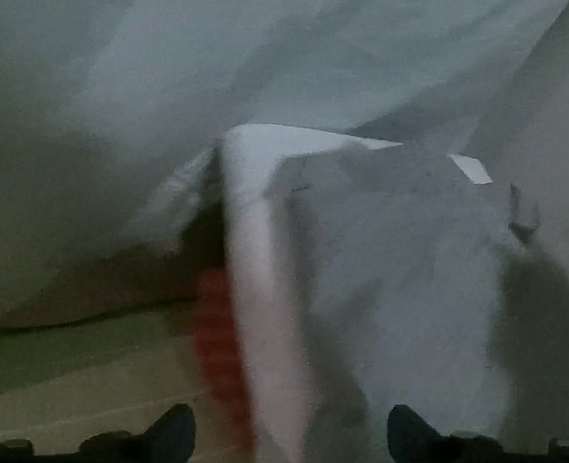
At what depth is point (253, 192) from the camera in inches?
8.56

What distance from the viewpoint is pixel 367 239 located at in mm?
212

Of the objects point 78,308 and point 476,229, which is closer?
point 476,229

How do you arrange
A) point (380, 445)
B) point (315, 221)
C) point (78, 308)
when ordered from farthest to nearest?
1. point (78, 308)
2. point (315, 221)
3. point (380, 445)

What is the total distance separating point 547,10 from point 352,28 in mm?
168

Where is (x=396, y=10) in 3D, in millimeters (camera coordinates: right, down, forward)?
(57, -118, 219)

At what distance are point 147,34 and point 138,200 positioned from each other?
0.103 meters

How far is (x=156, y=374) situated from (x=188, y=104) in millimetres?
165

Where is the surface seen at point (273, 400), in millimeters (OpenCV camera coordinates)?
(-5, 66, 173)

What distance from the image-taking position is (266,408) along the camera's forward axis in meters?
0.172

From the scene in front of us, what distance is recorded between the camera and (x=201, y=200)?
0.276m

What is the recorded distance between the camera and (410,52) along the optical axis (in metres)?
0.245

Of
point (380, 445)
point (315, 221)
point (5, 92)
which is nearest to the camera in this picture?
point (5, 92)

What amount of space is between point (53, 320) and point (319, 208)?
188 mm

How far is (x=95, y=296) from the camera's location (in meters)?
0.281

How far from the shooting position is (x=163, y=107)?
0.201m

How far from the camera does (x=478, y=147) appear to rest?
354 mm

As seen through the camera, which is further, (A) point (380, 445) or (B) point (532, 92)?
(B) point (532, 92)

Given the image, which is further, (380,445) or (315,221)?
(315,221)

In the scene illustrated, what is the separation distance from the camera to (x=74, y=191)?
0.688 feet

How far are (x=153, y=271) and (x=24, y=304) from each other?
0.089 meters

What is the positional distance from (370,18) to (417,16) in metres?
0.032

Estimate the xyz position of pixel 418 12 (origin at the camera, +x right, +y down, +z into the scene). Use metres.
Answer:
(0.071, -0.123, 0.225)
